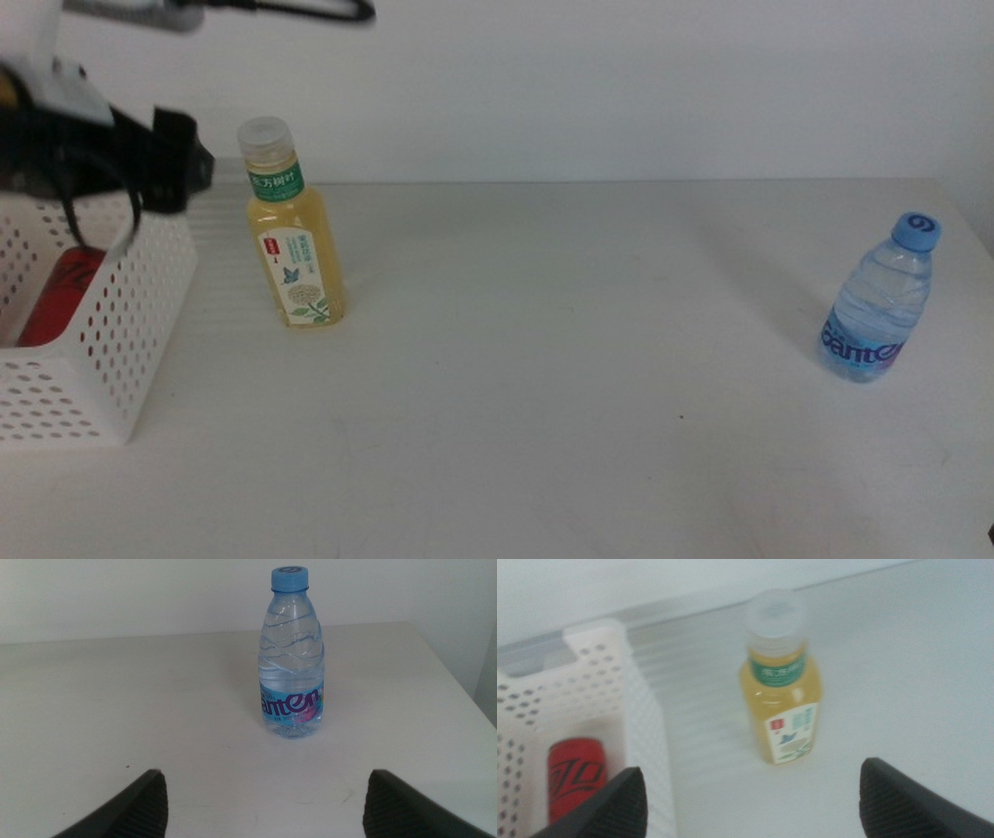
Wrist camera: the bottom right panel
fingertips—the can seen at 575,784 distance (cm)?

26.7 cm

